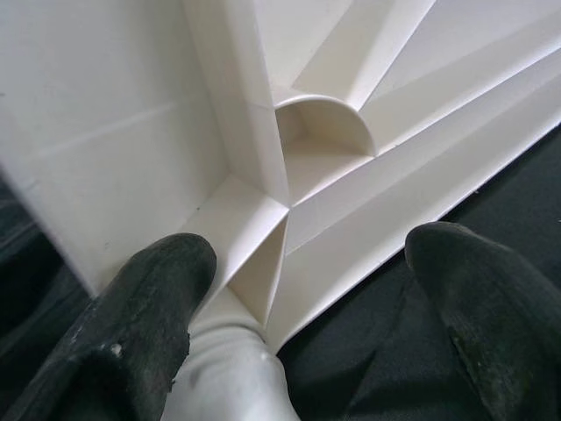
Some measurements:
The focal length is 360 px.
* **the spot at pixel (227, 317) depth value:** 10.4 cm
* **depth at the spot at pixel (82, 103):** 8.3 cm
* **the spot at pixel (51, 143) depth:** 8.2 cm
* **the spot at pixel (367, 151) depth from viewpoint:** 11.7 cm
